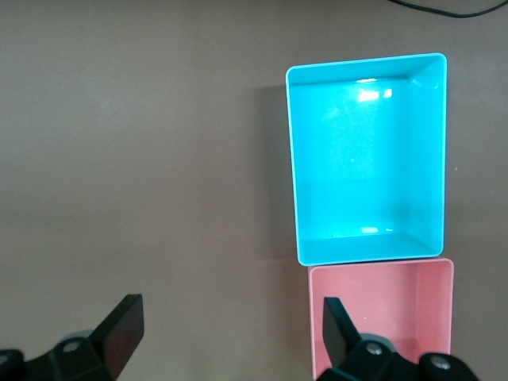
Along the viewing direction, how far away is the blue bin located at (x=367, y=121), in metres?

0.569 m

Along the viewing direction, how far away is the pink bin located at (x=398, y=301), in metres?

0.625 m

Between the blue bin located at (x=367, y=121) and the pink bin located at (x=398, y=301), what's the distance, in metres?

0.370 m

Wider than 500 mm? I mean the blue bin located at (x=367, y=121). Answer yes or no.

no

